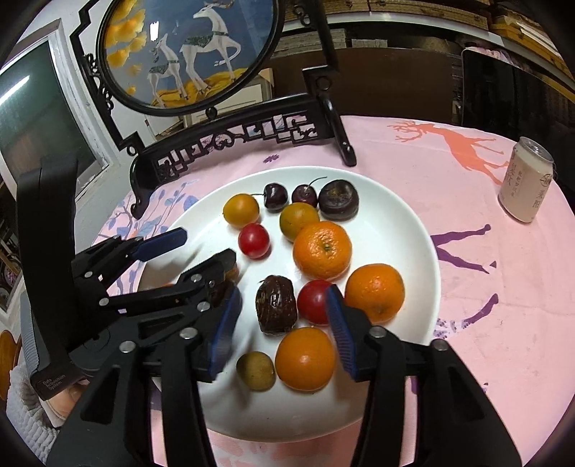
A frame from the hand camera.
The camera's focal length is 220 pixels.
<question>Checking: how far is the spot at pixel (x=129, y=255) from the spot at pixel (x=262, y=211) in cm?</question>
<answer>14.6 centimetres</answer>
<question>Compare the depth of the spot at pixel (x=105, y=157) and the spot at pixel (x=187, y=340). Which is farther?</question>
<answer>the spot at pixel (x=105, y=157)</answer>
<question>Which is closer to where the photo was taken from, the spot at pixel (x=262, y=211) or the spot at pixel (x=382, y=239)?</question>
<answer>the spot at pixel (x=382, y=239)</answer>
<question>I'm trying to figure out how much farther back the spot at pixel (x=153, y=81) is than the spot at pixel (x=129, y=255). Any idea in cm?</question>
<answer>8.8 centimetres</answer>
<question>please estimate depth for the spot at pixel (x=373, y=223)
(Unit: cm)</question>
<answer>19.1 centimetres</answer>
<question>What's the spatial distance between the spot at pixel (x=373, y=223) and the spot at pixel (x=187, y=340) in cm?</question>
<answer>17.6 centimetres</answer>
